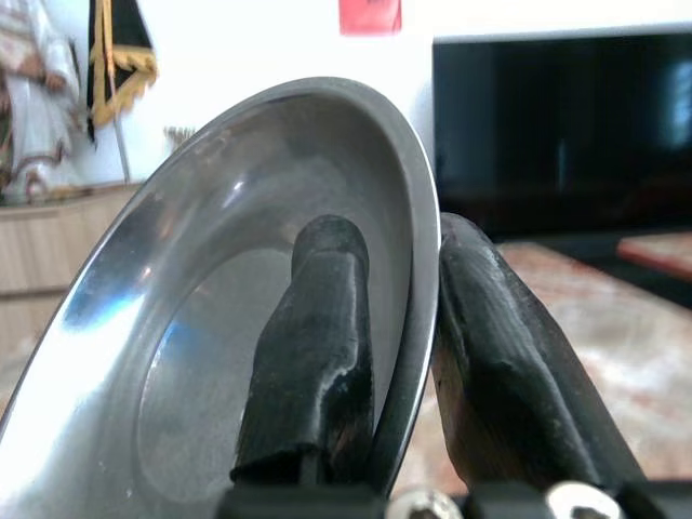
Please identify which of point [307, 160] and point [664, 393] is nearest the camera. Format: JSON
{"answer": "point [307, 160]"}
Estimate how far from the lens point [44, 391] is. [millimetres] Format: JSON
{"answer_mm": 174}
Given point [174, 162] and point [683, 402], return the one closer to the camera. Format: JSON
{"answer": "point [174, 162]"}
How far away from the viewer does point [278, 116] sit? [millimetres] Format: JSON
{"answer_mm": 162}
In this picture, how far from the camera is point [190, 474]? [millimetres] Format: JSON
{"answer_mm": 142}
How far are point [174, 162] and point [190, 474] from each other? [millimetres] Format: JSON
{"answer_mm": 128}
